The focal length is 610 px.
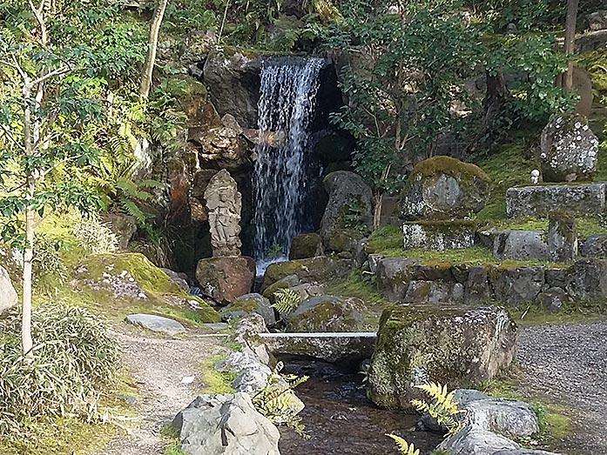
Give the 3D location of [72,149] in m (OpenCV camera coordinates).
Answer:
(-1.63, -0.55, 4.28)

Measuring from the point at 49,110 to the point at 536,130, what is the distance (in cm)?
1290

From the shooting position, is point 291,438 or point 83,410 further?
point 291,438

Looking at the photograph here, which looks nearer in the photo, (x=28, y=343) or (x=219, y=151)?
(x=28, y=343)

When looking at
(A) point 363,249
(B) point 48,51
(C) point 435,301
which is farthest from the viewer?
(A) point 363,249

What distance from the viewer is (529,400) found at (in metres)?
5.82

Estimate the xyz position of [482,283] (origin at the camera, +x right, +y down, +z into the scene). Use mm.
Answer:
(2857, 892, 9719)

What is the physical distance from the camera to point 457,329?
6.48 meters

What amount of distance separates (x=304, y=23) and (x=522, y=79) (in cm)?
839

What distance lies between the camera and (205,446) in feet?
13.8

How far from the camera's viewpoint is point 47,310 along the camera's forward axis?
6070mm

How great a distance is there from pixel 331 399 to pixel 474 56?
911 centimetres

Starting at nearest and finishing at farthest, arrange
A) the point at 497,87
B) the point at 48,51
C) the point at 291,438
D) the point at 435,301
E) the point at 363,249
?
the point at 48,51, the point at 291,438, the point at 435,301, the point at 363,249, the point at 497,87

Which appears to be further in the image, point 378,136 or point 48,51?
point 378,136

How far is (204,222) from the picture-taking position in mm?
16266

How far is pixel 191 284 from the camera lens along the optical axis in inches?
583

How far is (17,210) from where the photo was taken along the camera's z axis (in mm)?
4039

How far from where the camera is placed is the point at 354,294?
1141 centimetres

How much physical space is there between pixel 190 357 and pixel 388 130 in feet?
30.4

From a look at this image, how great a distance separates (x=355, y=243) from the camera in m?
13.5

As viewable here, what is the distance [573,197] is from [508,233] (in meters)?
1.59

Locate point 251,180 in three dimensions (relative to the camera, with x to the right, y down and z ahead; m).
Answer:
(-1.49, -1.34, 17.33)

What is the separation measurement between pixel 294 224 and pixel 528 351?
10260 millimetres
